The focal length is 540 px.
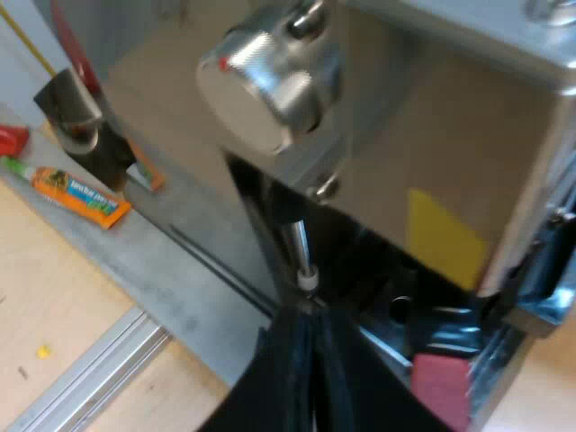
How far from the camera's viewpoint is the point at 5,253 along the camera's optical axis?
1.586ft

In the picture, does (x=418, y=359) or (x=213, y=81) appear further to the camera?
(x=418, y=359)

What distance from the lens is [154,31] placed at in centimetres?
20.5

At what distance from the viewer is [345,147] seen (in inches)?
6.74

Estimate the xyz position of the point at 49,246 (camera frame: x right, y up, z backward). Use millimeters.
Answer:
(-215, -14, -482)

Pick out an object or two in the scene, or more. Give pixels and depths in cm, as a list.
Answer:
- round metal knob [265,85]: 14.8 cm
- espresso machine [432,153]: 14.3 cm
- grey mat [179,278]: 39.4 cm
- wooden tabletop [45,289]: 46.0 cm
- aluminium rail [90,373]: 38.7 cm
- orange glue tube [81,193]: 43.0 cm

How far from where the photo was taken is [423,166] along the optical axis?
0.493 feet

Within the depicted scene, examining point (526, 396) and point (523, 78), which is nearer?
point (523, 78)

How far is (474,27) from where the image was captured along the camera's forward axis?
0.111 m

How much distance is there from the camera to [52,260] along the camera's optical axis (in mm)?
474

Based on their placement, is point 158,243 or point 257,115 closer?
point 257,115

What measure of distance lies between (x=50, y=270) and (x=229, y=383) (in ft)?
0.705

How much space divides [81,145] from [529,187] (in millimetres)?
411

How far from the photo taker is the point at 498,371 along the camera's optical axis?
1.086ft

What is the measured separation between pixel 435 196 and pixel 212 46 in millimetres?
88

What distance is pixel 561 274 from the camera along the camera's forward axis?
22.1 cm

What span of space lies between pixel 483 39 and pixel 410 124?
0.034m

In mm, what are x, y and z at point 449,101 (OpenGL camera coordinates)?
(36, 30, -127)
